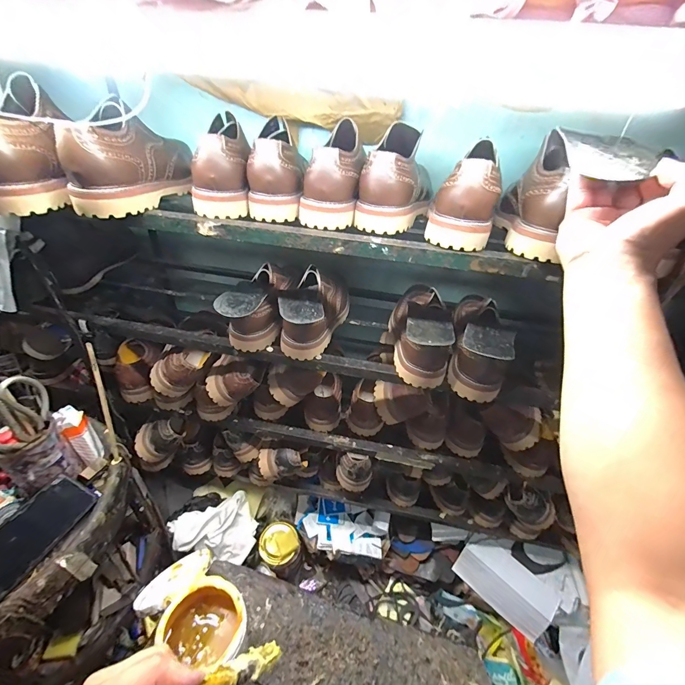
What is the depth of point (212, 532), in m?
0.80
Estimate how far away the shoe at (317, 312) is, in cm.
63.8
